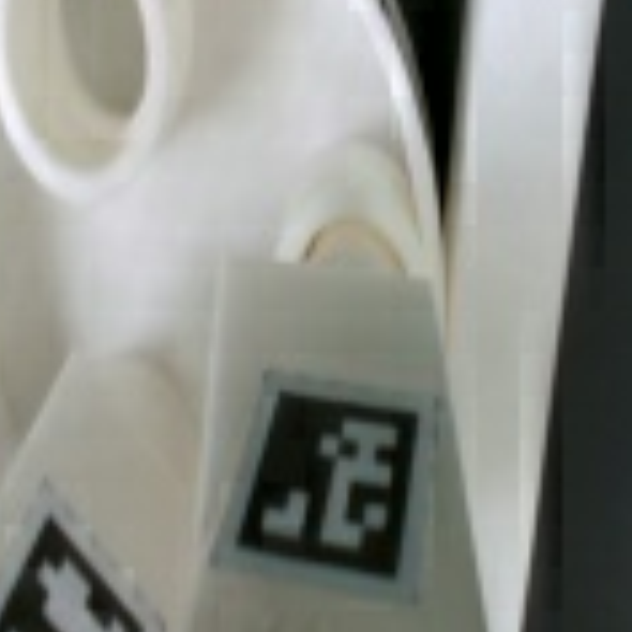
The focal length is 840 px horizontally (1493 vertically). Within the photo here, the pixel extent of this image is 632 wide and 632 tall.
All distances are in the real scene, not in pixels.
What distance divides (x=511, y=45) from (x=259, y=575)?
78 mm

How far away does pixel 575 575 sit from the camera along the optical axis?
0.649ft

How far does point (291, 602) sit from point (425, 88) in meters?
0.098

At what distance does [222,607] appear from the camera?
3.77 inches

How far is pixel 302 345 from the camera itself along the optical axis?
12.4cm

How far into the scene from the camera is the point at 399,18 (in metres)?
0.159

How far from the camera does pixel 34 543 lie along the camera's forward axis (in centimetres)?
14.1

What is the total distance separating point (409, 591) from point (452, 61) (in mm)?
96

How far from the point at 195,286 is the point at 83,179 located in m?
0.034

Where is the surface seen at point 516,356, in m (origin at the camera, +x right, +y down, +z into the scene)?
(0.038, 0.004, 0.158)

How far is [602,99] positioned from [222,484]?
0.355 feet

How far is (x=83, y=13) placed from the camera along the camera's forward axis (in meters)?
0.172

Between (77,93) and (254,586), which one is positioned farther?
(77,93)

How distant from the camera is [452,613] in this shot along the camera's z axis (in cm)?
9.4

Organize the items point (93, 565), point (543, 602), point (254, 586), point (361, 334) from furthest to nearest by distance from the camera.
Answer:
point (543, 602)
point (93, 565)
point (361, 334)
point (254, 586)

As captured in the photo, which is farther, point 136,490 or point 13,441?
point 13,441

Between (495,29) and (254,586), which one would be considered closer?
(254,586)

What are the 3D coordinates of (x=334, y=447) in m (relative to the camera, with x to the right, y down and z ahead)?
(0.002, 0.010, 0.111)

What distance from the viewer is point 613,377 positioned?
0.188 meters

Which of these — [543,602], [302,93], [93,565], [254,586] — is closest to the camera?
[254,586]

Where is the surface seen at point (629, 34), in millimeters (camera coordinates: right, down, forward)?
(66, -33, 175)

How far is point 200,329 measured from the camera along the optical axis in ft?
0.610

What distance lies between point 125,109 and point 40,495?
53mm
